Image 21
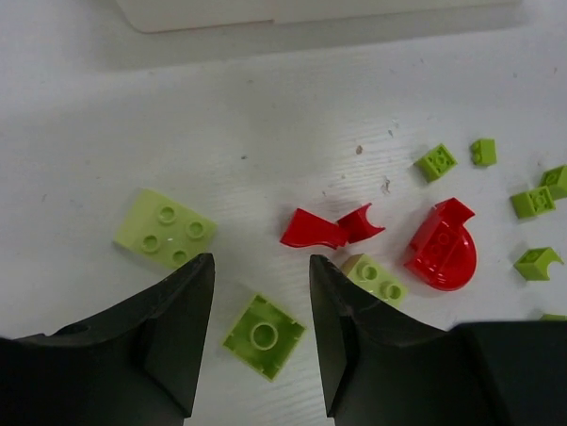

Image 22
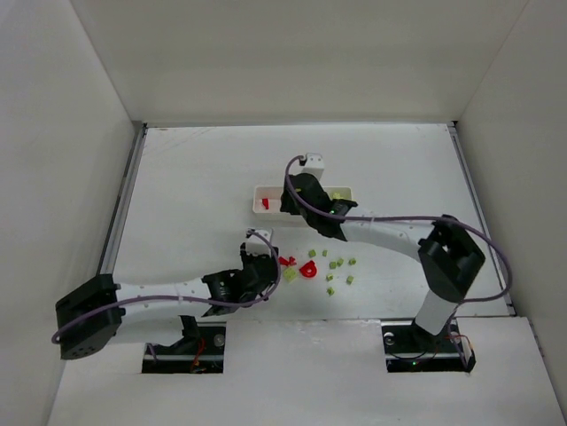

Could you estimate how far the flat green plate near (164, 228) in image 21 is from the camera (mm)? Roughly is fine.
182 mm

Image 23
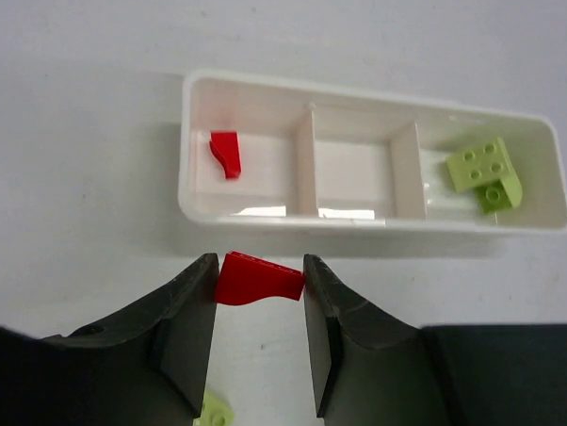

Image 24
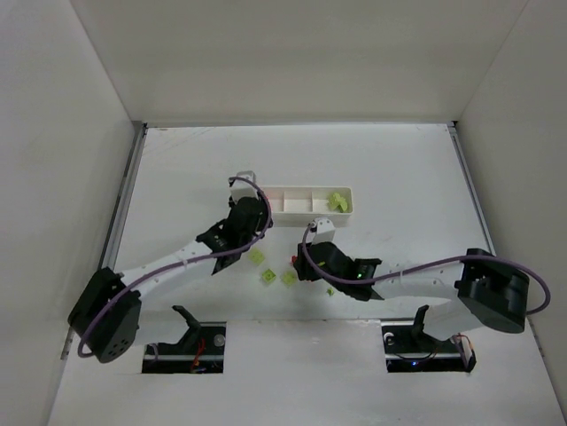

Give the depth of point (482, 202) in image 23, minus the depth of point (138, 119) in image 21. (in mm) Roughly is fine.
124 mm

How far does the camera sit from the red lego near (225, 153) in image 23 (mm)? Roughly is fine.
265 mm

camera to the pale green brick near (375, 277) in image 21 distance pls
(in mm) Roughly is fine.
191 mm

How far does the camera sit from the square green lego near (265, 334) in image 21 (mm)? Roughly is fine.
178 mm

